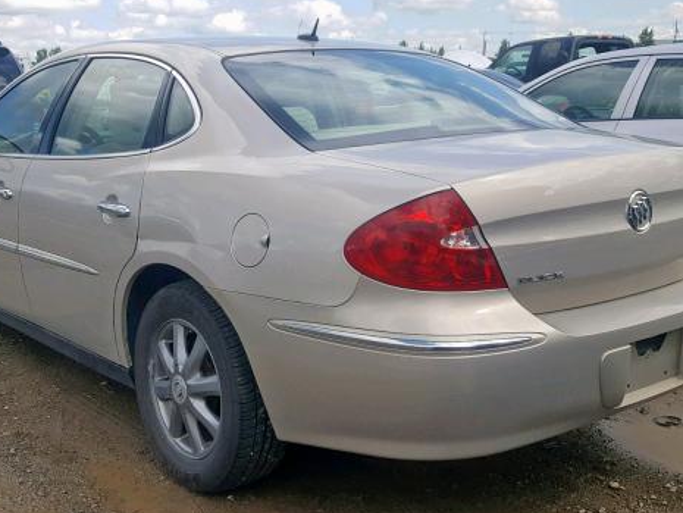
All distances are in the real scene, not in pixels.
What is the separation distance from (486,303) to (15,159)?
257 cm

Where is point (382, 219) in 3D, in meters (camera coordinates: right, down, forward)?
(0.11, -0.10, 2.69)

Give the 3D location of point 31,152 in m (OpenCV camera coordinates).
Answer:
(-1.38, -0.47, 4.29)

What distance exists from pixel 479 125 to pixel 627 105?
9.77 feet

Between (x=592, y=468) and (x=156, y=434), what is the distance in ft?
5.31

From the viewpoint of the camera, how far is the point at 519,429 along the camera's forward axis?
2.72 metres

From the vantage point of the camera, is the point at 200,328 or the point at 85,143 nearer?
the point at 200,328

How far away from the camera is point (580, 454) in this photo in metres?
3.69

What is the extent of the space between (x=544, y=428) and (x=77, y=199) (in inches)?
80.6

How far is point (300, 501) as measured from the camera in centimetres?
331

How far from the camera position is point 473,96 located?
3825 mm

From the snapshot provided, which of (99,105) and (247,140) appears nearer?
(247,140)

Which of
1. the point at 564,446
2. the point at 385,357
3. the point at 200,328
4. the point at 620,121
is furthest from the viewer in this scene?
the point at 620,121

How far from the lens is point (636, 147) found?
3.18 meters

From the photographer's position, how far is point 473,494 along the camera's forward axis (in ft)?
11.0

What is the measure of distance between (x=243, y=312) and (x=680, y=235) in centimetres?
144

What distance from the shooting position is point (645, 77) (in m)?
6.10

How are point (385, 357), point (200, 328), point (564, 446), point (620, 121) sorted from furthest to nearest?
point (620, 121)
point (564, 446)
point (200, 328)
point (385, 357)

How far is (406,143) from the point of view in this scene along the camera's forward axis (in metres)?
3.16

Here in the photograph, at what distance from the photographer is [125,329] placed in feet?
12.0

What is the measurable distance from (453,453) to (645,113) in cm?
394

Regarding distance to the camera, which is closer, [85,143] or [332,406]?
[332,406]

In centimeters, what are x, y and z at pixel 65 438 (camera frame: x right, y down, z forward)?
(-113, 74, 392)
